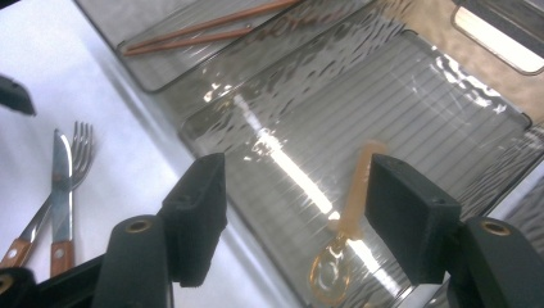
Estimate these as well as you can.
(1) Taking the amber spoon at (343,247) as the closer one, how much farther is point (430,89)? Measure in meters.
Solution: about 0.052 m
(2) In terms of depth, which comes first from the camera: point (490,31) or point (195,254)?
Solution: point (195,254)
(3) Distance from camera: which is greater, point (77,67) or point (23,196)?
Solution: point (77,67)
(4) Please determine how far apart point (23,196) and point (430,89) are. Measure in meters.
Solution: about 0.384 m
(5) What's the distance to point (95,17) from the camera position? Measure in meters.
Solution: about 0.263 m
